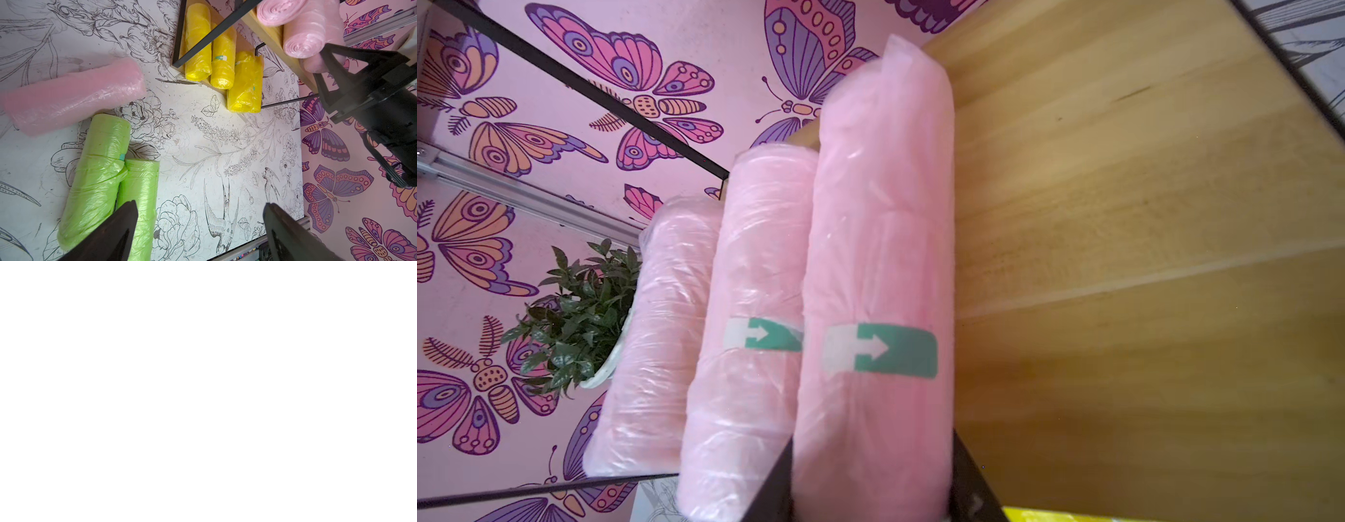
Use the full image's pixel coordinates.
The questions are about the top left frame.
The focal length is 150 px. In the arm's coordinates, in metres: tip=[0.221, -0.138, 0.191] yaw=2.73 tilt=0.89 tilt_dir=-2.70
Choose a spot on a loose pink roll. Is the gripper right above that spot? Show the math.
Loose pink roll: at (72, 95)
Spot straight below the gripper: (139, 180)
Offset right in the picture ≈ -0.080 m
Offset up in the picture ≈ 0.097 m
Picture right, in the arm's axes = (cos(yaw), sin(yaw)) = (cos(2.73), sin(2.73)) = (-0.916, 0.400)
Picture up, in the arm's axes = (-sin(yaw), cos(yaw)) = (-0.400, -0.916)
Move = offset right × picture right + offset up × picture up = -0.080 × (-0.916, 0.400) + 0.097 × (-0.400, -0.916) = (0.034, -0.121) m
New position = tip + move = (0.221, -0.138) + (0.034, -0.121) = (0.255, -0.259) m
Length of the move = √(0.034² + (-0.121)²) = 0.126 m
Lined up (within 0.02 m)? 0.126 ≥ 0.02, so no
